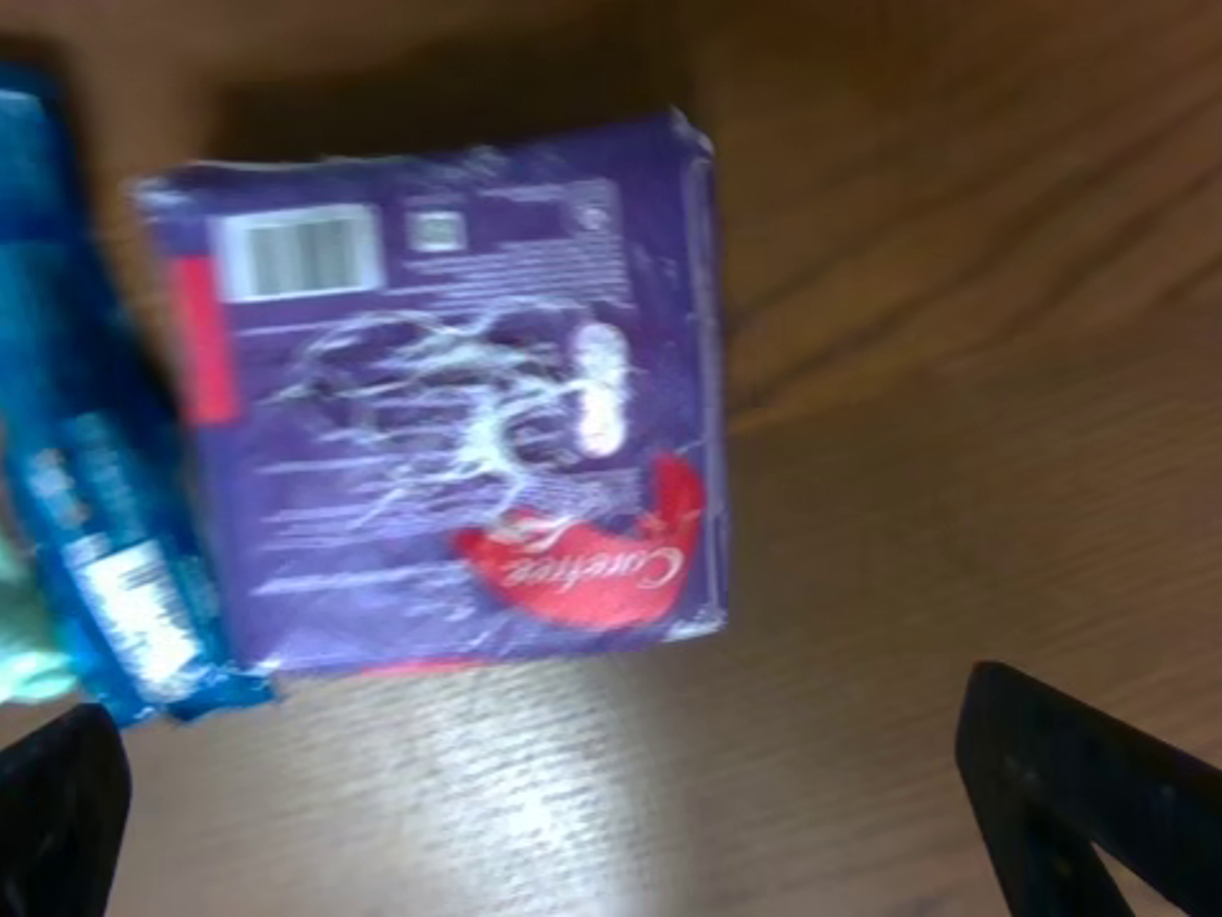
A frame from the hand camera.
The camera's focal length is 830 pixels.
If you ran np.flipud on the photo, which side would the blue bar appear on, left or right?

left

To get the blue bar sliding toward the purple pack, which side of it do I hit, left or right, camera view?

left

